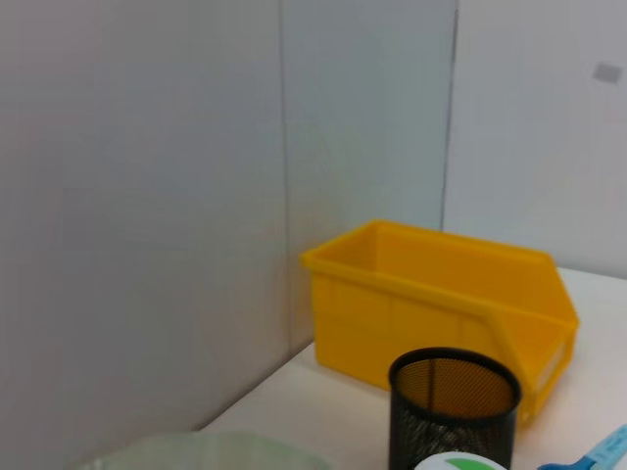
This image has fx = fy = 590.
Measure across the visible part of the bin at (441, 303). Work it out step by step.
Physical span ≈ 25.9 cm
Opposite edges: (301, 264), (571, 359)
Span in pixels = sqrt((571 - 301)^2 + (359 - 264)^2) = 286 px
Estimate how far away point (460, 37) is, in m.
0.835
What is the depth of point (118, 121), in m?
0.390
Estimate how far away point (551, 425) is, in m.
0.509
